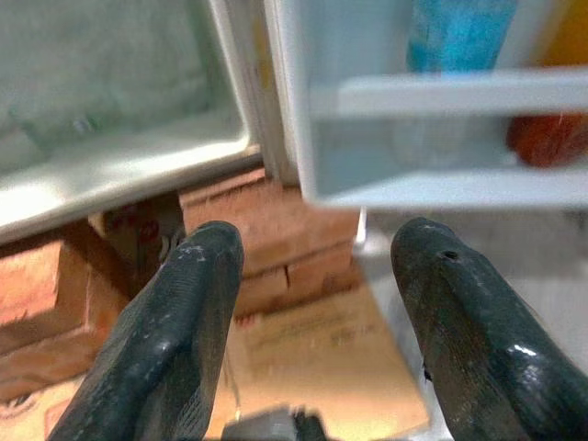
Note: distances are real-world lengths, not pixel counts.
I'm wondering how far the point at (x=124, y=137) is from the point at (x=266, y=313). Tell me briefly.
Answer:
Best guess: 32.2 centimetres.
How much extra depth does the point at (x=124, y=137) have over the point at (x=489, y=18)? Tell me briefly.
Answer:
Approximately 24.8 centimetres.
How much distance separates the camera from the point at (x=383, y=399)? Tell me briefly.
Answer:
Roughly 51.0 centimetres from the viewpoint.
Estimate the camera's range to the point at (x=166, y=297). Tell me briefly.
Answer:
Maybe 6.3 centimetres.
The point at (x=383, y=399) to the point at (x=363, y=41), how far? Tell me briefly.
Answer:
Somewhere around 45.1 centimetres.
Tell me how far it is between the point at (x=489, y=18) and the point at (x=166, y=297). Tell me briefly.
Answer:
25.5 centimetres
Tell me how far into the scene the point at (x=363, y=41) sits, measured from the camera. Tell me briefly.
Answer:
Looks like 26.6 centimetres.
